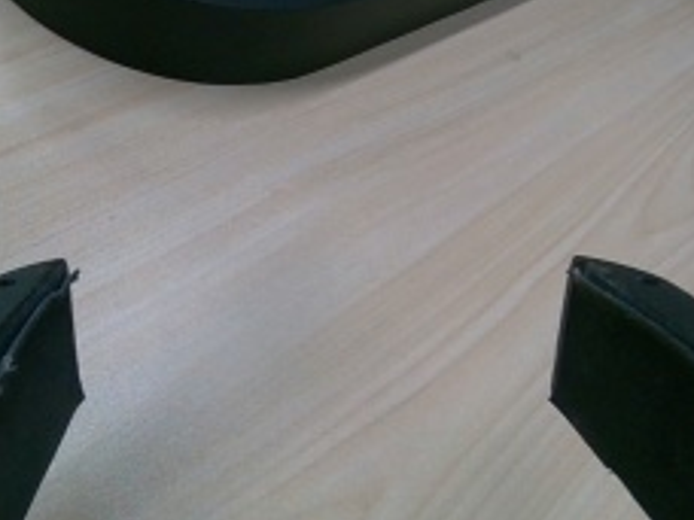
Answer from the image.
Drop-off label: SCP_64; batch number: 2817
How far does the camera sit from the spot at pixel column 302, row 269? Answer in cm.
17.7 cm
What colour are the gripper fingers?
The gripper fingers are black.
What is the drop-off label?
SCP_64
Is the spot at pixel column 138, row 269 at less than 7 cm from the camera? Answer yes or no.
no
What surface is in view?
A light wood-grain surface.
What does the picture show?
Two dark gripper fingers are spread apart above a pale wood-grain surface, with part of a dark, curved object at the top edge.
How much distance separates the camera from the wooden table seen at column 339, row 256? Answer in cm.
18.4 cm
From where the camera stands, is the spot at pixel column 357, row 16 or the spot at pixel column 184, row 430 closer?
the spot at pixel column 184, row 430
